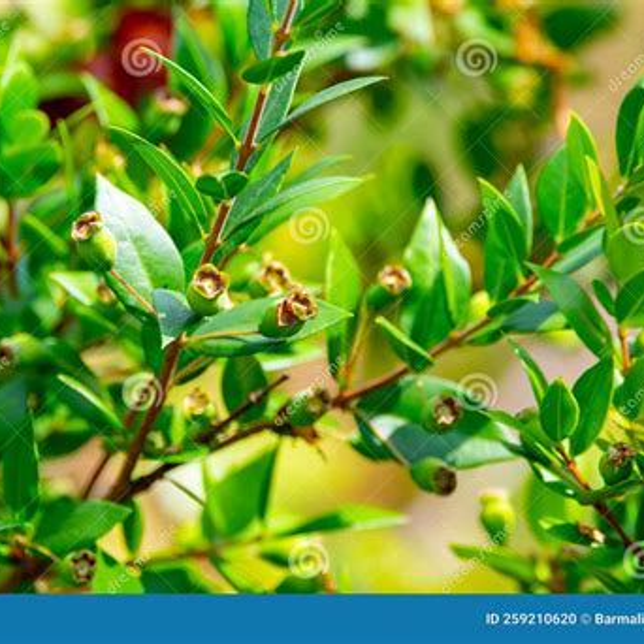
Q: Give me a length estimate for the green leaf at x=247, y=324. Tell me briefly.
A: close to 2.5 centimeters
